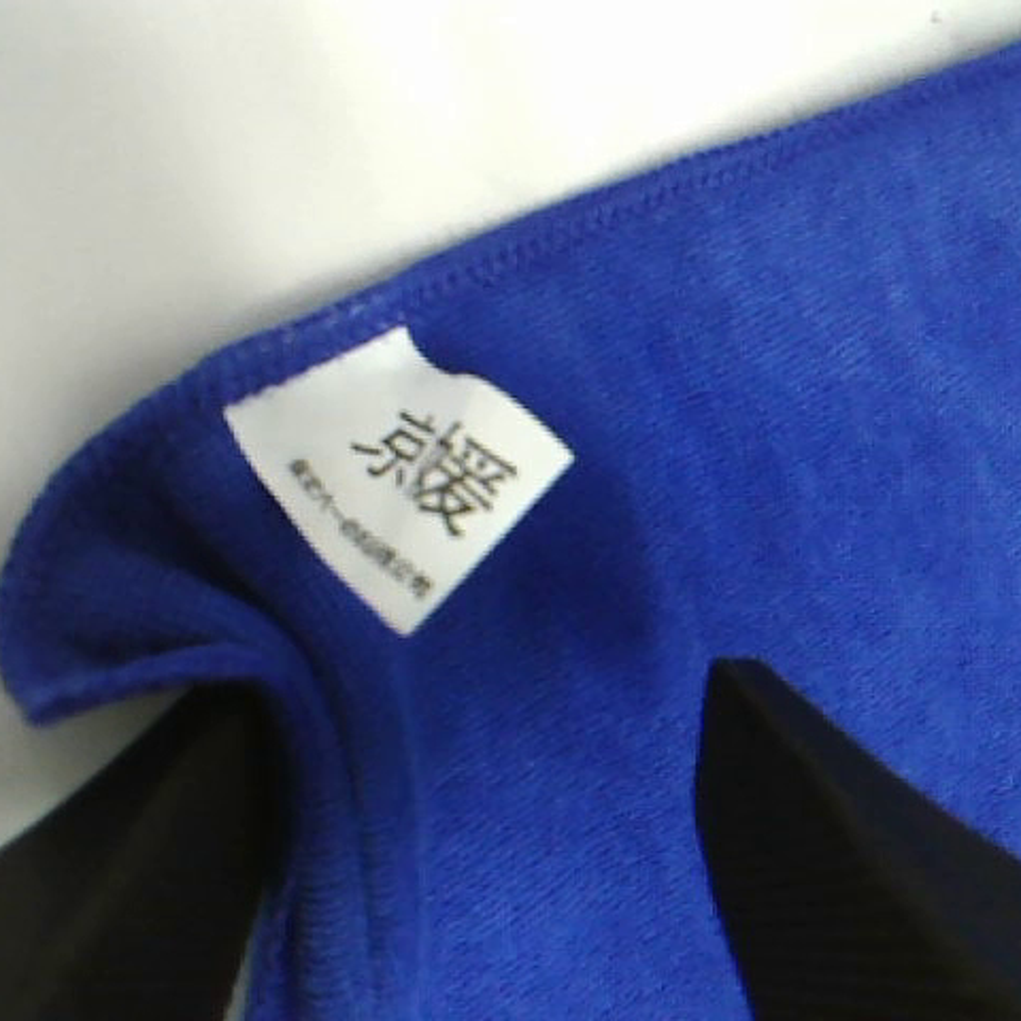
The white tag at (400, 479): how wide?
29 millimetres.

For this image, determine the depth of the white tag at (400, 479).
118 millimetres.

